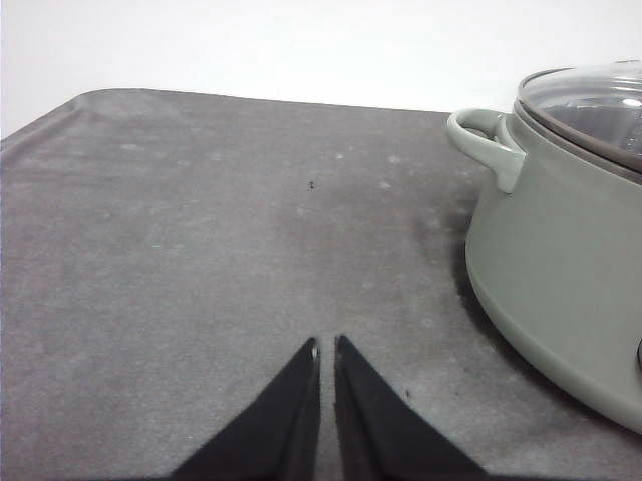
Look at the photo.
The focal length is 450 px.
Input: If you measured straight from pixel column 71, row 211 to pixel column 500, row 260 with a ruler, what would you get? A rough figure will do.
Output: 35 centimeters
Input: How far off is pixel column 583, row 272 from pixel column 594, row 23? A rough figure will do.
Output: 59 centimeters
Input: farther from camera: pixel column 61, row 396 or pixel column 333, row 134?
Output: Pixel column 333, row 134
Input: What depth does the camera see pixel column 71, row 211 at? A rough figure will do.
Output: 39 centimeters
